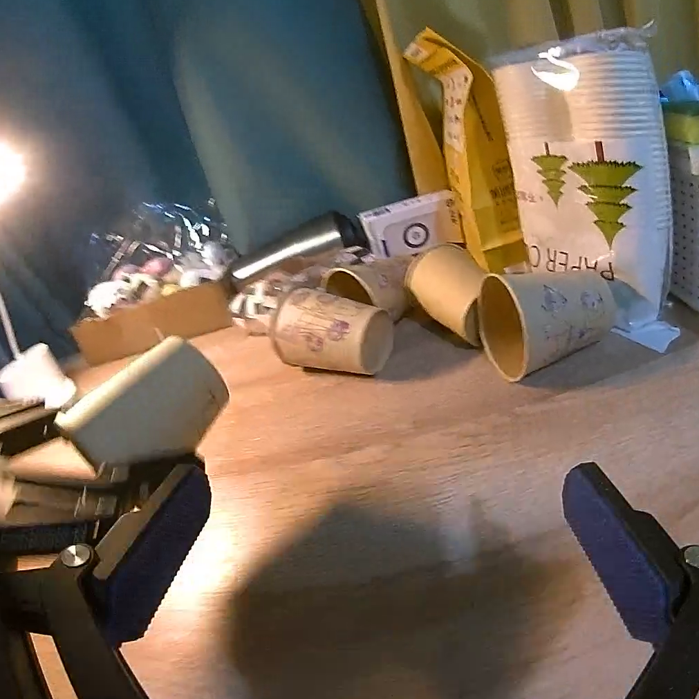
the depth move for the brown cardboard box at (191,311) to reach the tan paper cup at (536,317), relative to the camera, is closer
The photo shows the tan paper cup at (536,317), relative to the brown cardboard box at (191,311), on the right.
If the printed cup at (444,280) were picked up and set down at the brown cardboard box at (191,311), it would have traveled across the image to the left.
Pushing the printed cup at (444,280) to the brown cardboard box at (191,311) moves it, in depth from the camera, farther
